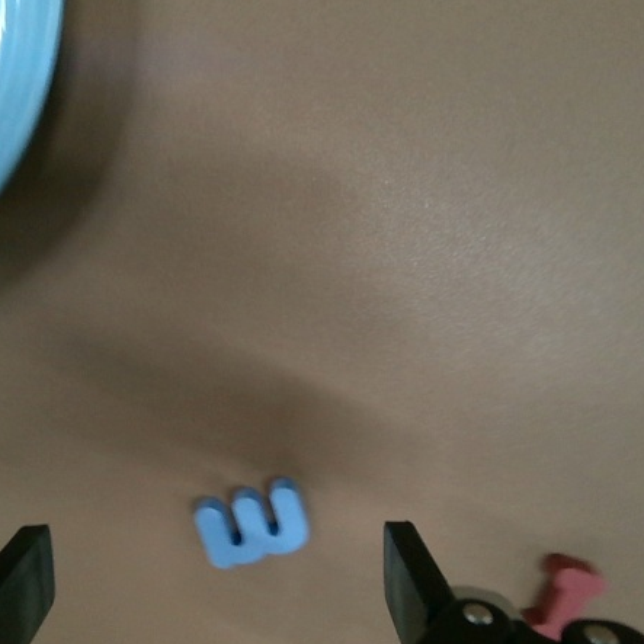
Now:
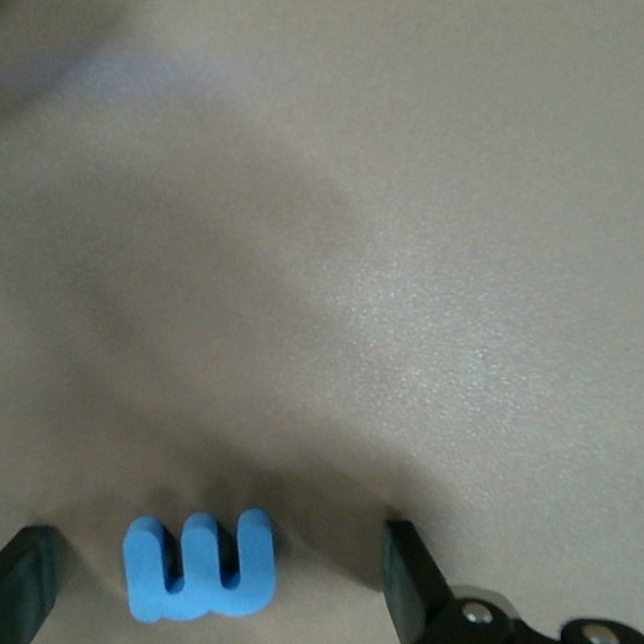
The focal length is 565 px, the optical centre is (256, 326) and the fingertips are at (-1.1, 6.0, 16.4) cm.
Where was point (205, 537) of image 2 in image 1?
[249, 504]
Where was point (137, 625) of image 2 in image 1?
[219, 572]
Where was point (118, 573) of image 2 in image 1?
[195, 539]
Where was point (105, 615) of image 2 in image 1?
[194, 568]
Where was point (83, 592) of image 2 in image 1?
[175, 555]
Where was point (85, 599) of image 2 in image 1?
[177, 560]
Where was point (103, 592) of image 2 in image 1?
[188, 553]
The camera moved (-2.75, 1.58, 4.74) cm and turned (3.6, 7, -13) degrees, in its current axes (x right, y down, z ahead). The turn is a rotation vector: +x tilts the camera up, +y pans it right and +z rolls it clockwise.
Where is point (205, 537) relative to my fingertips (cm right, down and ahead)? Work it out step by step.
In image 1: (249, 504)
Lens distortion: small
Corrected for the turn = (249, 504) rotated by (-3.6, -7, 13) degrees = (134, 532)
Parallax in x = 134 - 205 = -71 px
Pixels from centre = 134 - 256 = -122 px
Depth = (focal length · move right - pixels from centre · move ahead) / parallax = (565 · (-2.75) - (-122) · 4.74) / (-71) = (-1553.75 - (-578.28)) / (-71) = -975.47 / (-71) = 13.7 cm
Right of the camera = (x - centre x) · depth / focal length = (205 - 256) · 13.7 / 565 = -1.2 cm
Down from the camera = (y - centre y) · depth / focal length = (537 - 326) · 13.7 / 565 = 5.1 cm
Offset = (right, down, depth) - fingertips = (-1.2, 5.1, 13.7) - (-1.1, 6.0, 16.4) = (-0.1, -0.9, -2.7) cm
Is that point where the fingertips would close? maybe
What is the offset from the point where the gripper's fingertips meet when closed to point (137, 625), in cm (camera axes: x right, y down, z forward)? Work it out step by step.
In image 1: (219, 572)
Lens distortion: small
Corrected for the turn = (219, 572) rotated by (-3.6, -7, 13) degrees = (85, 598)
Parallax in x = 85 - 137 = -52 px
Pixels from centre = 85 - 256 = -171 px
Depth = (focal length · move right - pixels from centre · move ahead) / parallax = (565 · (-2.75) - (-171) · 4.74) / (-52) = (-1553.75 - (-810.54)) / (-52) = -743.21 / (-52) = 14.3 cm
Right of the camera = (x - centre x) · depth / focal length = (137 - 256) · 14.3 / 565 = -3.0 cm
Down from the camera = (y - centre y) · depth / focal length = (625 - 326) · 14.3 / 565 = 7.6 cm
Offset = (right, down, depth) - fingertips = (-3.0, 7.6, 14.3) - (-1.1, 6.0, 16.4) = (-1.9, 1.6, -2.1) cm
Is that point where the fingertips would close? maybe
